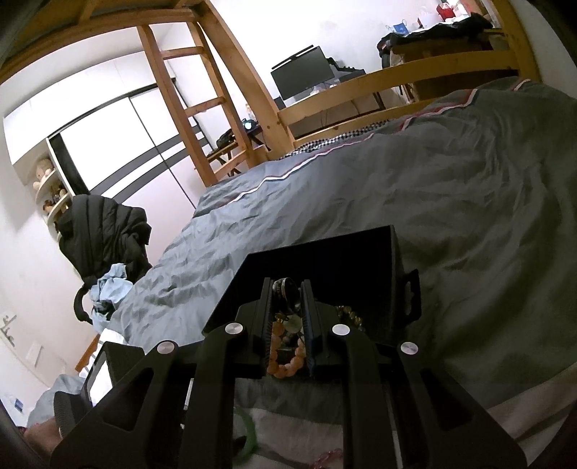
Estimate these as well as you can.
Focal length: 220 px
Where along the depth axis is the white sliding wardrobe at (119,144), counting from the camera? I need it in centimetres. 159.3
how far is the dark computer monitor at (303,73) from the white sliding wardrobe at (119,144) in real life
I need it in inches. 72.5
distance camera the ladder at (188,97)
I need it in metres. 2.194
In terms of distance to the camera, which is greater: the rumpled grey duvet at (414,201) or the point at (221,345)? rumpled grey duvet at (414,201)
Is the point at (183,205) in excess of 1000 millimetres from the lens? yes
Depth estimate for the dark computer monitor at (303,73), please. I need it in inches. 59.5
